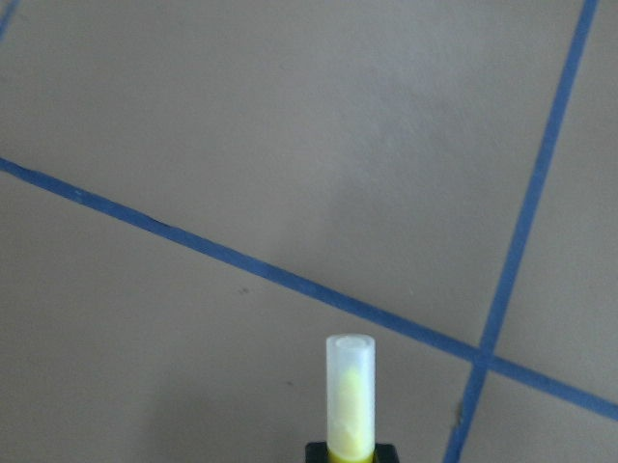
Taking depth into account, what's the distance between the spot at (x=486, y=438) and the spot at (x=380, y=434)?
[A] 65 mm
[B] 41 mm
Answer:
[A]
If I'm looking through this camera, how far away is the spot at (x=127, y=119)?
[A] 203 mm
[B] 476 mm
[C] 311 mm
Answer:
[C]
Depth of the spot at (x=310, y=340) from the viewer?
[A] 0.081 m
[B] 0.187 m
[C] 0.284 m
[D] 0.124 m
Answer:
[C]
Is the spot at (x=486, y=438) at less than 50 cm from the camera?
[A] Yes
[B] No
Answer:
[A]
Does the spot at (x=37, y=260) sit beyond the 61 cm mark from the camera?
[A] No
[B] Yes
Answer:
[A]
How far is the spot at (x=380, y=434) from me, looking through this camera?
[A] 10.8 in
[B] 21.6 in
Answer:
[A]
